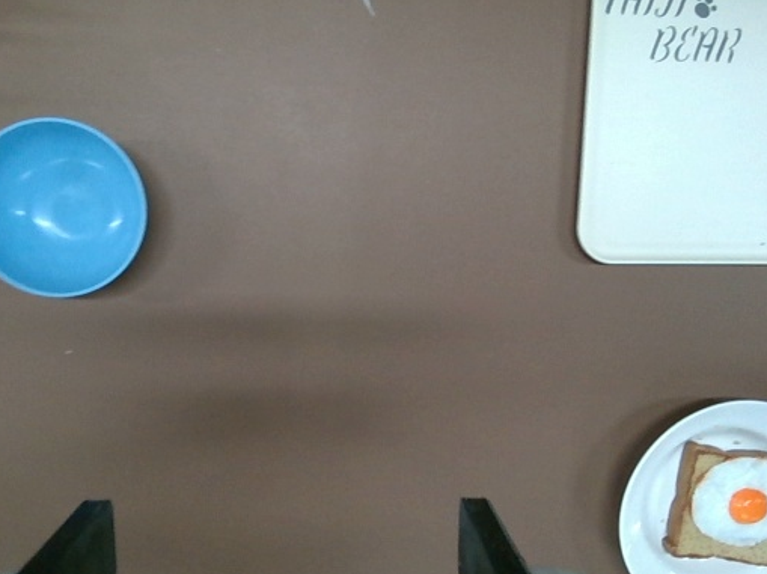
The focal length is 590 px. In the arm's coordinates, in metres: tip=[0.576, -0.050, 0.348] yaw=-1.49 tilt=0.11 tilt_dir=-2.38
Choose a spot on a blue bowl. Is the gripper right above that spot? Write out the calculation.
Blue bowl: pixel (51, 199)
Spot straight below the gripper: (285, 292)
Offset right in the image ≈ -0.186 m
Offset up in the image ≈ 0.085 m
Image right, in the arm's axes = (cos(yaw), sin(yaw)) = (cos(-1.49), sin(-1.49)) = (0.081, -0.997)
Image up, in the arm's axes = (-sin(yaw), cos(yaw)) = (0.997, 0.081)
Move = offset right × image right + offset up × image up = -0.186 × (0.081, -0.997) + 0.085 × (0.997, 0.081) = (0.070, 0.192) m
Goal = tip + move = (0.576, -0.050) + (0.070, 0.192) = (0.646, 0.142) m
Length of the move = √(0.070² + 0.192²) = 0.204 m
Lined up (within 0.02 m)? 0.204 ≥ 0.02, so no
